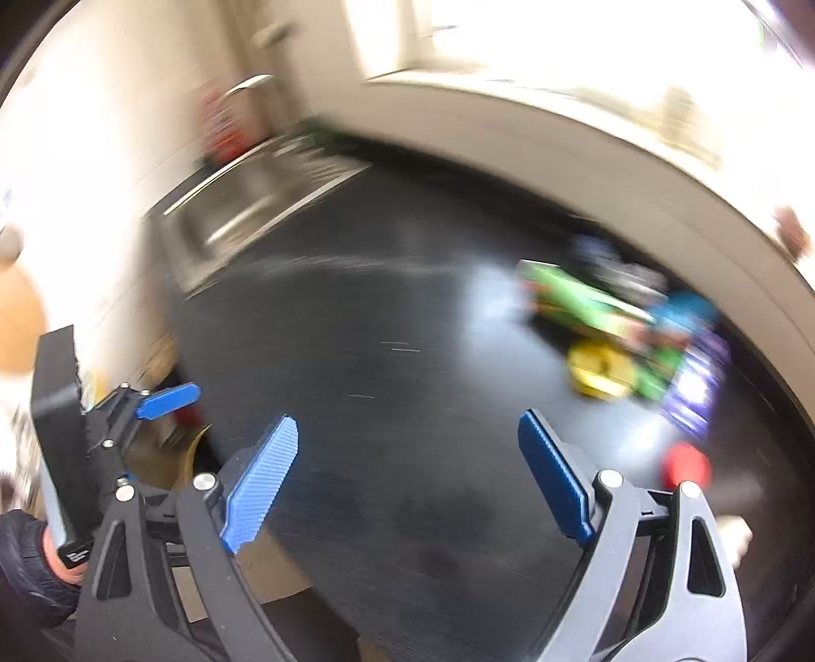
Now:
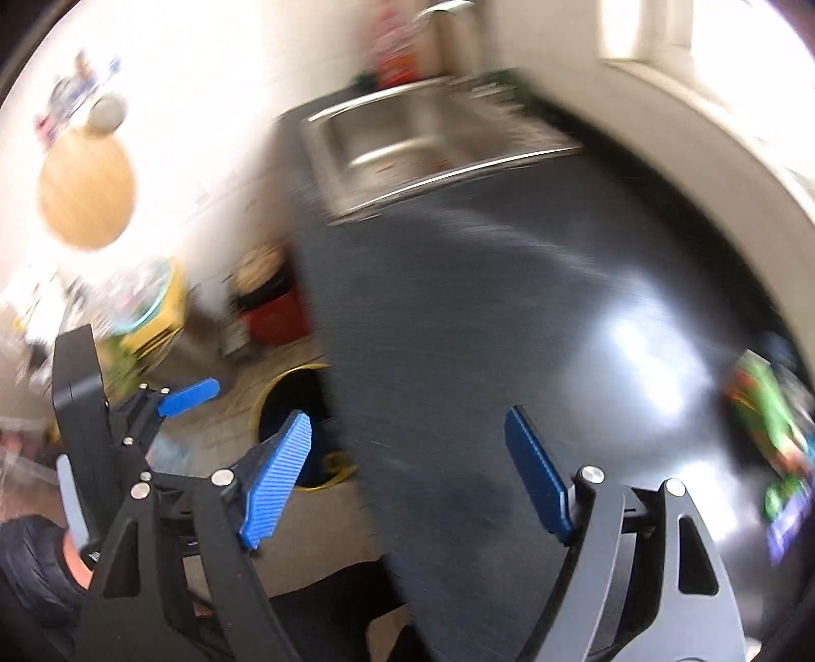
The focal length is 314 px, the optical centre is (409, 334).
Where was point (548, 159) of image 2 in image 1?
[341, 187]
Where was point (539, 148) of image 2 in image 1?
[336, 179]
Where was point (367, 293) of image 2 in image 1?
[213, 341]
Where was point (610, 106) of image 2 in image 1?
[387, 118]
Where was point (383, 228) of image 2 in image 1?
[220, 291]
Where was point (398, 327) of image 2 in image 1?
[235, 358]
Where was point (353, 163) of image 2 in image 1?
[211, 241]
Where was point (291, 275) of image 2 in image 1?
hidden
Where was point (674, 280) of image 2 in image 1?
[454, 241]
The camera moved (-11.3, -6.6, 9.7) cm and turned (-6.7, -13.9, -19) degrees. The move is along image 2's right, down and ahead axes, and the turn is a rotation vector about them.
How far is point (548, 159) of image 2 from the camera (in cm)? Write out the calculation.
Same point in image 1: (341, 187)
Lens distortion: too large to triangulate
Estimated depth ≈ 39.4 cm
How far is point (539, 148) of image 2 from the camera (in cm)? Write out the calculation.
Same point in image 1: (336, 179)
Lens distortion: too large to triangulate
Estimated depth ≈ 39.9 cm
